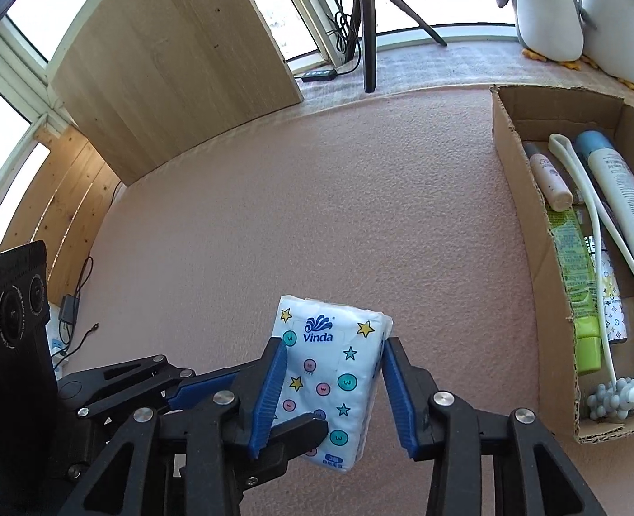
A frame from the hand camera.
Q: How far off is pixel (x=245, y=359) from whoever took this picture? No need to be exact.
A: I'd say 0.23 m.
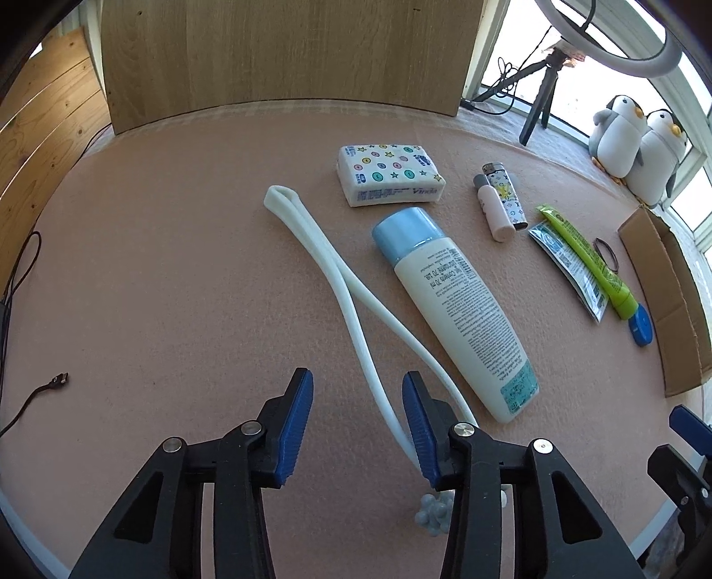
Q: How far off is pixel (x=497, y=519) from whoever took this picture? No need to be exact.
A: I'd say 0.04 m.
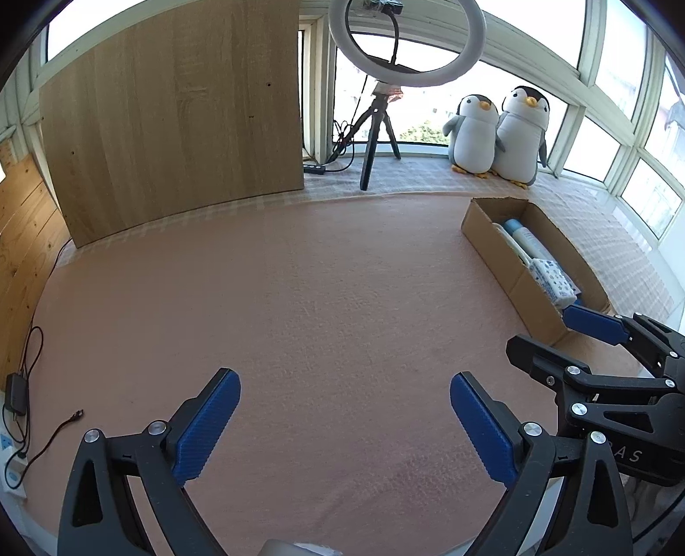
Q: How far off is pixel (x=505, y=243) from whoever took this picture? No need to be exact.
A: I'd say 0.32 m.
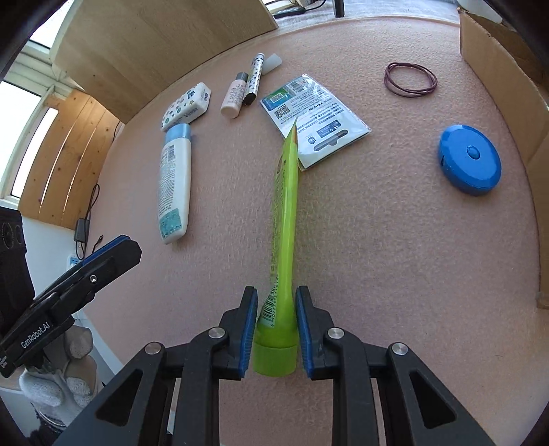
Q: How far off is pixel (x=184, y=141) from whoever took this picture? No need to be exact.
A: I'd say 0.20 m.
